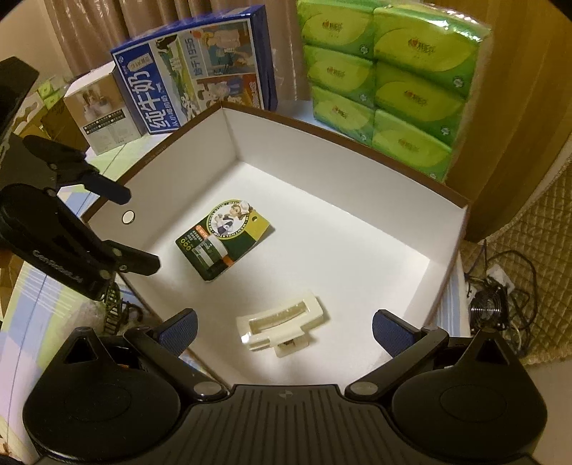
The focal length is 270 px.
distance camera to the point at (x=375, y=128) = 37 cm
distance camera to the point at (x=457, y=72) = 20 cm
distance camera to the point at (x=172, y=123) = 45 cm
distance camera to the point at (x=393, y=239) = 32 cm
